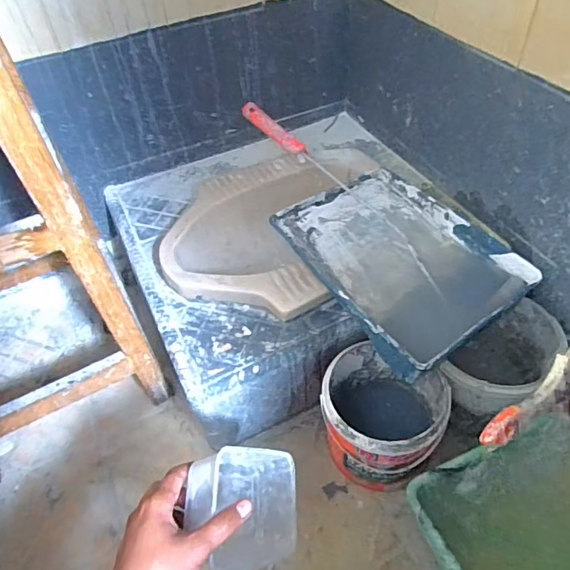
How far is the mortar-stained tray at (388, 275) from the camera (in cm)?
78.7
